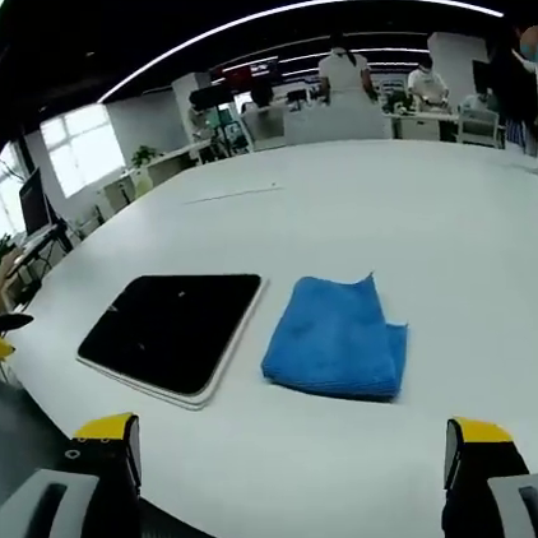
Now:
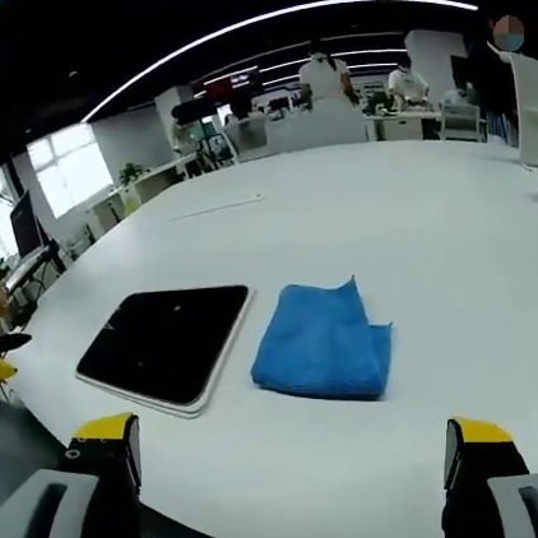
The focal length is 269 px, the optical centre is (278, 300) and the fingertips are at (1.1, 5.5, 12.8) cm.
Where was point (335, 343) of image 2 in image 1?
[350, 341]
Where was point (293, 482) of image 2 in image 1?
[299, 482]
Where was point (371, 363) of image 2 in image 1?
[386, 364]
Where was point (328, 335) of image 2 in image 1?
[342, 332]
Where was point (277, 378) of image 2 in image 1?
[288, 373]
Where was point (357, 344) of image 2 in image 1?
[373, 343]
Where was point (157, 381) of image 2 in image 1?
[161, 369]
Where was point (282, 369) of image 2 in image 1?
[293, 364]
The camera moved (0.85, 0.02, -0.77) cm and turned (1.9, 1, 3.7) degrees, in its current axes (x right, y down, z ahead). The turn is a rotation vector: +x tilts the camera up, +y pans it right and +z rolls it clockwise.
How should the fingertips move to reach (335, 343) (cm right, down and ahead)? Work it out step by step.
Same point in image 1: (350, 341)
Lens distortion: small
Without the rotation = (350, 341) rotated by (-1.9, -1, -3.7) degrees = (348, 345)
Disparity in x = 348 − 335 = 13 px
Pixels from centre = 348 − 278 = 70 px
Depth = (focal length × move right − pixels from centre × move ahead) ÷ disparity = (269 × 0.85 − 70 × (-0.77)) ÷ 13 = (228.65 − (-53.9)) ÷ 13 = 282.55 ÷ 13 = 21.7 cm
Right of the camera ≈ 4.8 cm
Down from the camera ≈ 3.6 cm
Offset = (right, down, depth) − fingertips = (4.8, 3.6, 21.7) − (1.1, 5.5, 12.8) = (3.7, -1.9, 8.9) cm
Is that point where the fingertips would close? no
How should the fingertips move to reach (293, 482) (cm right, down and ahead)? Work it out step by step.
Same point in image 1: (299, 482)
Lens distortion: too large to triangulate
Depth ≈ 14.6 cm
Right of the camera ≈ 1.0 cm
Down from the camera ≈ 11.9 cm
Offset = (right, down, depth) − fingertips = (1.0, 11.9, 14.6) − (1.1, 5.5, 12.8) = (-0.1, 6.4, 1.8) cm
Is that point where the fingertips would close? no
